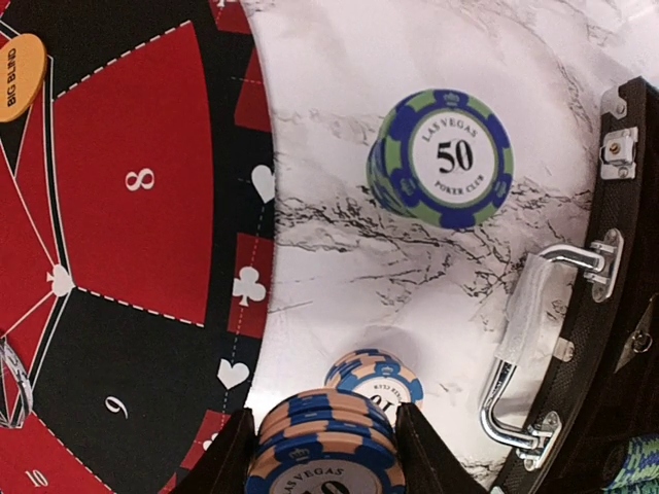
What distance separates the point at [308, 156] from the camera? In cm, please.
Approx. 14.2 cm.
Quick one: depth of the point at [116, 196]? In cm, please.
Approx. 13.6 cm.
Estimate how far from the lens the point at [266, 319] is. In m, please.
Approx. 0.145 m.
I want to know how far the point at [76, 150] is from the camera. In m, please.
Approx. 0.132 m.
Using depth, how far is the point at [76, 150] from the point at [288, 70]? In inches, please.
Approx. 4.0 in.
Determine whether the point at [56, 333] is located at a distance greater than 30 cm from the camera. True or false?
False.
